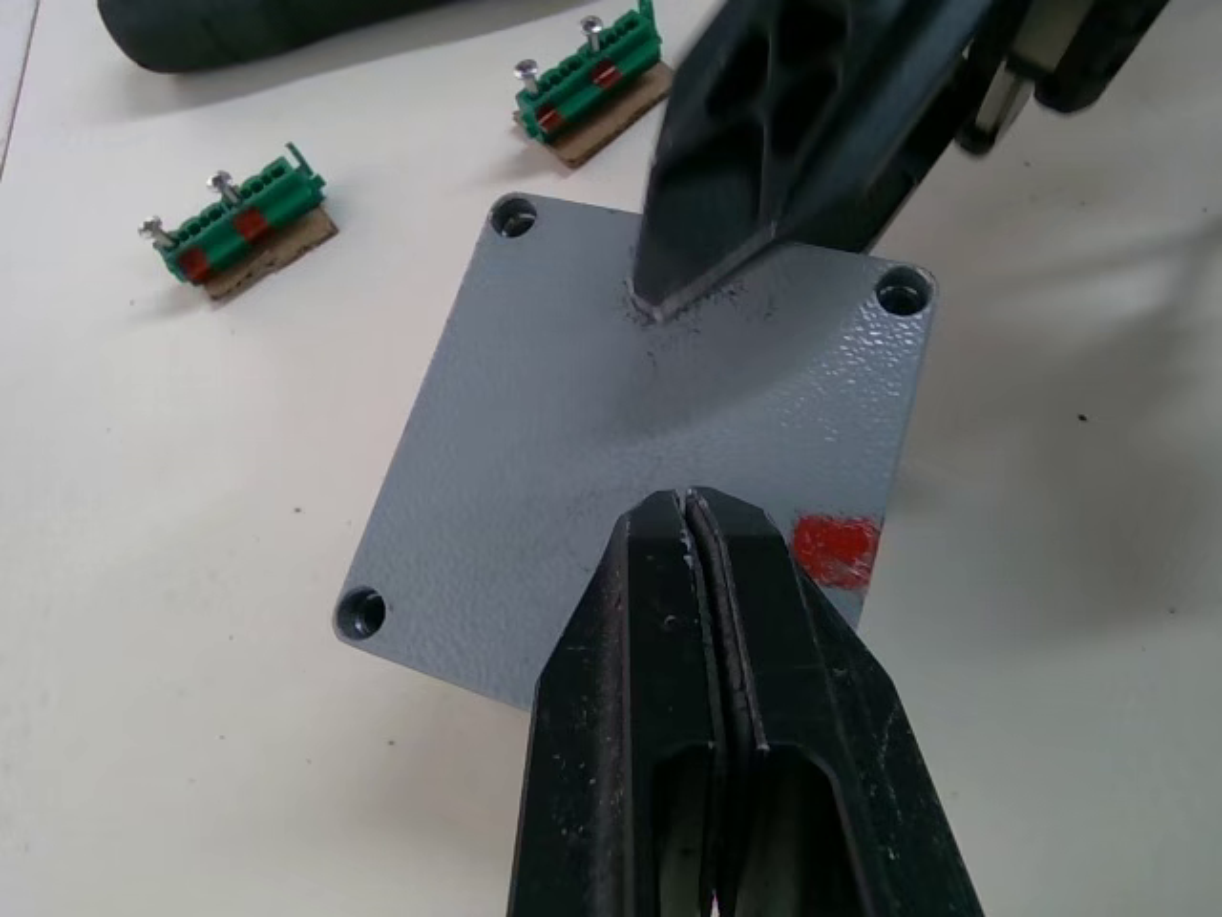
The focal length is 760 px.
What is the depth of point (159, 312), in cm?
22.3
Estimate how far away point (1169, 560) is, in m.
0.153
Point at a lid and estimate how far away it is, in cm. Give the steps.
Pixel: (573, 459)
Opposite edges: (411, 412), (880, 527)
Size in the image = √((880 − 411)² + (527 − 412)²) = 483 px
Physical size ≈ 7.1 cm
Depth = focal length × physical size / size in the image = 760 × 7.1 / 483 = 11.2 cm
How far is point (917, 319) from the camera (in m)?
0.108
